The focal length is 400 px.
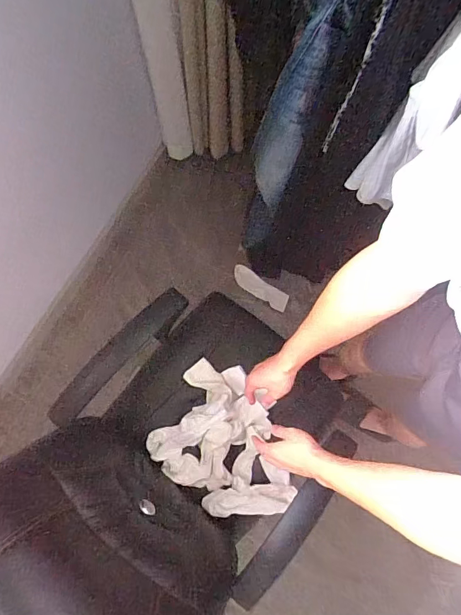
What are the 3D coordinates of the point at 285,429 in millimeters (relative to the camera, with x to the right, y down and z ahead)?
(104, 230, 752)

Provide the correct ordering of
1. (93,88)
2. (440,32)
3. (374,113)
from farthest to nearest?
(93,88) → (374,113) → (440,32)

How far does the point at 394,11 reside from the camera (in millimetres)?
781

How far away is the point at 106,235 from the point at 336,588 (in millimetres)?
1629

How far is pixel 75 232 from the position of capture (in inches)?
60.35

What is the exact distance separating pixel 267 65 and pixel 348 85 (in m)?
0.339

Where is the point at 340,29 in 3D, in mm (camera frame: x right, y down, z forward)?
(224, -566, 813)

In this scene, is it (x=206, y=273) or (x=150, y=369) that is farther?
(x=206, y=273)

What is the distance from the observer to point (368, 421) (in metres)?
1.459

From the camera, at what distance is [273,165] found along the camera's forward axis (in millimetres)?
1208

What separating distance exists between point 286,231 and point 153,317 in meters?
0.668

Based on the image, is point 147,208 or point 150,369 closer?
point 150,369

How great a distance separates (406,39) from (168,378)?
3.211 feet

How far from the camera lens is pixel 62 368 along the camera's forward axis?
168.3 centimetres

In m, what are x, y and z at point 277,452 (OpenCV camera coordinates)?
(0.085, 0.262, 0.721)

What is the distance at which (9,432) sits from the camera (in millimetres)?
1591

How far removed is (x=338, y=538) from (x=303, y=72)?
161.2 cm

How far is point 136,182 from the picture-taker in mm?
1494

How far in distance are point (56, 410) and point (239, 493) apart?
0.486m

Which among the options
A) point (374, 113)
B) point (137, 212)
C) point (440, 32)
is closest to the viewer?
point (440, 32)

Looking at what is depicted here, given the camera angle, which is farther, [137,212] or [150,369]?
[137,212]

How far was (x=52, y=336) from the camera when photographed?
1.595m

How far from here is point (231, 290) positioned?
1.659 metres
